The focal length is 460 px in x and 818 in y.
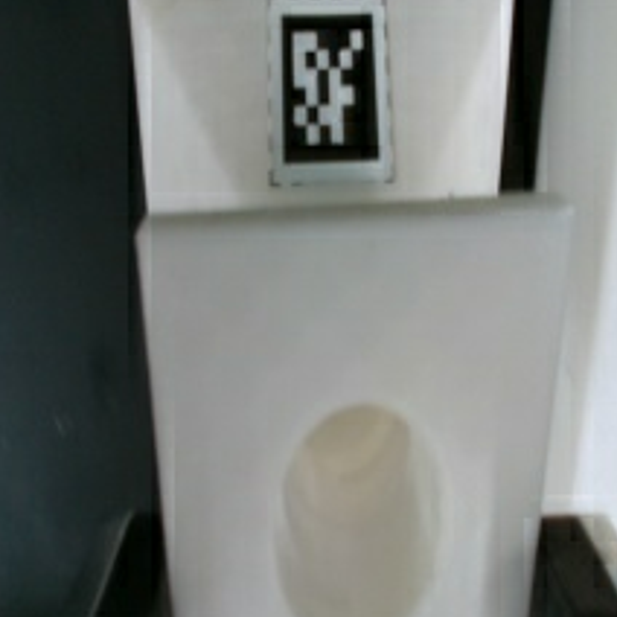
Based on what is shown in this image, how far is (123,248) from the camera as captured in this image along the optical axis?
121 millimetres

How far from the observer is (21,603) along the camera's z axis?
14.2 cm

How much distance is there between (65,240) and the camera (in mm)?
120

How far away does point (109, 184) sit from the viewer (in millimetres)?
117

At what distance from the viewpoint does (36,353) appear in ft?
0.412

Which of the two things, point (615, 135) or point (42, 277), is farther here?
point (42, 277)

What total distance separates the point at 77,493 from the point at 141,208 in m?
0.053

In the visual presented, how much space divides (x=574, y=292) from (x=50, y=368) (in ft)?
0.440

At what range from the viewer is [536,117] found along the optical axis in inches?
4.77

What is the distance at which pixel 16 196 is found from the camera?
0.116 meters

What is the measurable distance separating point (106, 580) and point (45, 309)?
0.223ft

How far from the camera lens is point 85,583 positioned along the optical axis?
0.236 ft

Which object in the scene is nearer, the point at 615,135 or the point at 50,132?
the point at 615,135

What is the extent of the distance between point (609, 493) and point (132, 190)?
12.6cm

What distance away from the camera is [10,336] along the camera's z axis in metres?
0.124

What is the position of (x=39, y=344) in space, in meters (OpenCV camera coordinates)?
(-0.072, 0.005, 0.125)

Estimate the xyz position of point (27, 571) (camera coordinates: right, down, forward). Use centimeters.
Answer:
(-8.4, 4.4, 14.0)

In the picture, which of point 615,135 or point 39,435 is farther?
point 39,435

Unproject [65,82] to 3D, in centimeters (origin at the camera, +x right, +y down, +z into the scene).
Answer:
(-5.8, -3.0, 11.2)
